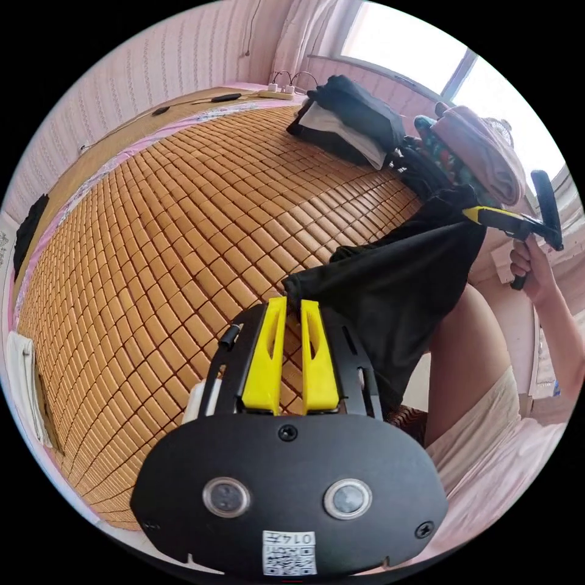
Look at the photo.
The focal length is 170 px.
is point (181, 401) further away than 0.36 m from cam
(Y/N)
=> N
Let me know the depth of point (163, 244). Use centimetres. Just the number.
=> 21.5
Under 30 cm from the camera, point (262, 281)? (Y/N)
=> Y
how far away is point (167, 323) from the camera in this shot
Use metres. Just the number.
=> 0.185
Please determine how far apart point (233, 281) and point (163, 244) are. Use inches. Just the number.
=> 5.6
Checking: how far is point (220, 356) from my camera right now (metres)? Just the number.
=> 0.076
